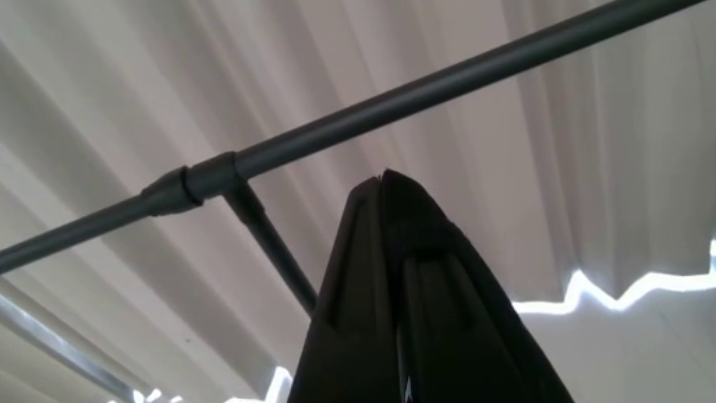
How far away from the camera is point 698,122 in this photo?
0.982 metres

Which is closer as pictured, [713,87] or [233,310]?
[713,87]

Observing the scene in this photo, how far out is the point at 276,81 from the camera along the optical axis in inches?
31.93

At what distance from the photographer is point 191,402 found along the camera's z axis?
1428 millimetres

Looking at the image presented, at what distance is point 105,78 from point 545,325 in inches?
49.73

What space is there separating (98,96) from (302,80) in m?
0.357

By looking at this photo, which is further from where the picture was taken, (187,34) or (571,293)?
(571,293)

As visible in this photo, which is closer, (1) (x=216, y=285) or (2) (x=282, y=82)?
(2) (x=282, y=82)

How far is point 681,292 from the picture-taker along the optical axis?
1.270 m

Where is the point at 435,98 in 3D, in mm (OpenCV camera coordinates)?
(51, -68, 303)

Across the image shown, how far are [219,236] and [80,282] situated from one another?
1.188 ft

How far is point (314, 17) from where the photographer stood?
2.457 feet

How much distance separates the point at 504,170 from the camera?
102.5cm

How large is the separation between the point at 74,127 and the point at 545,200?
39.79 inches

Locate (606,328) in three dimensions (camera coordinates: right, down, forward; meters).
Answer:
(0.687, 0.352, 1.269)

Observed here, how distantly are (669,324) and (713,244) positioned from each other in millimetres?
257

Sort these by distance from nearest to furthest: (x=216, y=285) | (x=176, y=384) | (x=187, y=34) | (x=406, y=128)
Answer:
1. (x=187, y=34)
2. (x=406, y=128)
3. (x=216, y=285)
4. (x=176, y=384)

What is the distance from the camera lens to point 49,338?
1232mm

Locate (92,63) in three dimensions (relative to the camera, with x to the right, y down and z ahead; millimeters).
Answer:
(-440, -229, 735)

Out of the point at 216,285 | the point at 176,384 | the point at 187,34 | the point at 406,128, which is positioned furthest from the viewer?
the point at 176,384

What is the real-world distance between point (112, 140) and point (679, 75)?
109.8 cm

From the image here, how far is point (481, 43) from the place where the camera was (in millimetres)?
819

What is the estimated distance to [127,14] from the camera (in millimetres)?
684
